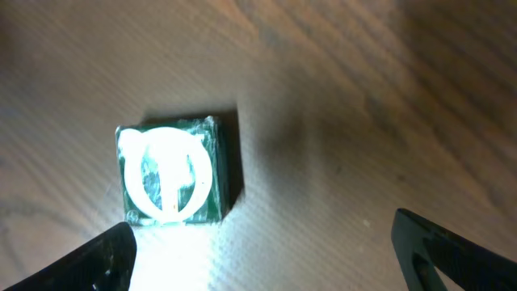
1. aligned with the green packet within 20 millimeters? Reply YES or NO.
NO
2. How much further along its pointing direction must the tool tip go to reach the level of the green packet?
approximately 65 millimeters
